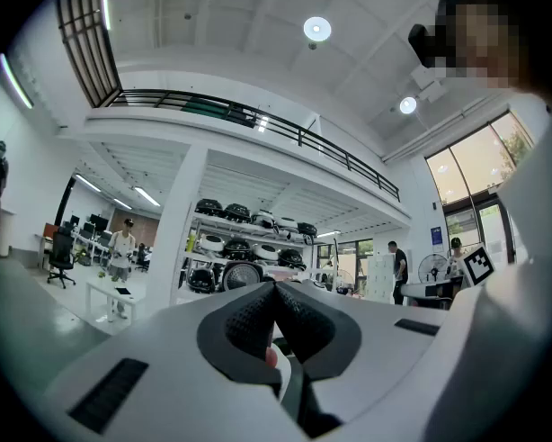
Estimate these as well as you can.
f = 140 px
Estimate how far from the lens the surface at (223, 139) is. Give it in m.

Roughly 1.47 meters

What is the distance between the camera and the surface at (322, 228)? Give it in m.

Roughly 4.57 meters

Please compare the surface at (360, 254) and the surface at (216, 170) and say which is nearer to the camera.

The surface at (216, 170)

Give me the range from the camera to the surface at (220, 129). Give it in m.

Roughly 1.40 meters

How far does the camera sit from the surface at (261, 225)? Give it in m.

Roughly 1.59 meters

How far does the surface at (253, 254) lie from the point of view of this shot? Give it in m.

Roughly 1.58 meters

